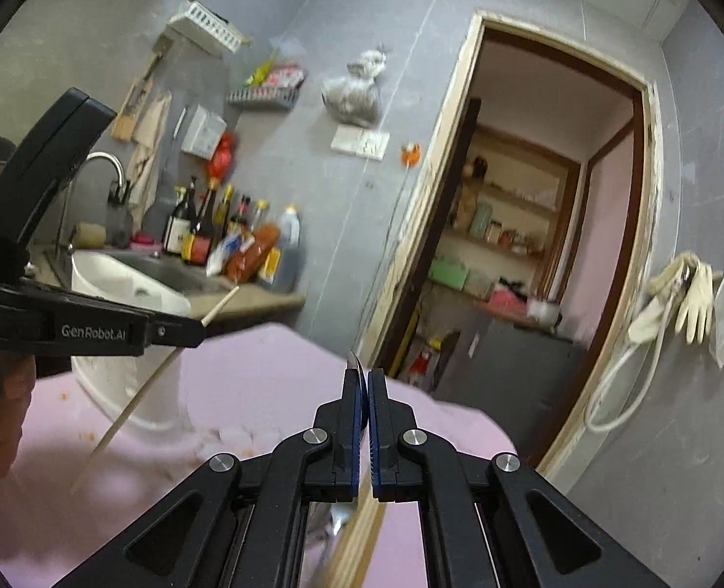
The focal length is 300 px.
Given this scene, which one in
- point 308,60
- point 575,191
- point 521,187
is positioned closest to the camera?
point 308,60

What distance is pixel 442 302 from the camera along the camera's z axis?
2.080 metres

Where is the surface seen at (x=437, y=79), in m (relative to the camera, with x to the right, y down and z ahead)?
(0.236, -0.674, 0.744)

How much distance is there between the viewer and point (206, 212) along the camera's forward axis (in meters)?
0.781

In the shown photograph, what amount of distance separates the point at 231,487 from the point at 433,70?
1.057m

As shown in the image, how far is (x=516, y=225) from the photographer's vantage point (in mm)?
1912

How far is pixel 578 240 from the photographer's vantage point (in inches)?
59.89

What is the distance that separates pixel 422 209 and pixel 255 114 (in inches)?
28.83

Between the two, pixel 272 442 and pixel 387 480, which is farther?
pixel 272 442

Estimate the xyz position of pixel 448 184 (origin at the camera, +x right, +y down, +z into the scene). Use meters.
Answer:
(0.470, -0.596, 1.514)

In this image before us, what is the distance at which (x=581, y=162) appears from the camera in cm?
157.4

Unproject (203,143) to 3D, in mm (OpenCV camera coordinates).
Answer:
(-521, -500, 799)

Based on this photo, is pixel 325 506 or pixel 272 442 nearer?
pixel 325 506

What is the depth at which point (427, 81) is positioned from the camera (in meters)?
0.752

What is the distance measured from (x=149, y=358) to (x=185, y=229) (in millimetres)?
797

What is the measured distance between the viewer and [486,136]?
5.980 feet

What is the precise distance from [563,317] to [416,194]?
1297mm

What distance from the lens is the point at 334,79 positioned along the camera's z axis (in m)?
0.744

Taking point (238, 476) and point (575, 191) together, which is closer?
point (238, 476)

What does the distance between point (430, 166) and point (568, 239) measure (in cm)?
146.2

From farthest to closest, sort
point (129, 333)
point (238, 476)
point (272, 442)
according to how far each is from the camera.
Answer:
point (272, 442) → point (129, 333) → point (238, 476)

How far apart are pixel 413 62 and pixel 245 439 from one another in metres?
1.073

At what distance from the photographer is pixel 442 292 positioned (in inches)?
81.72
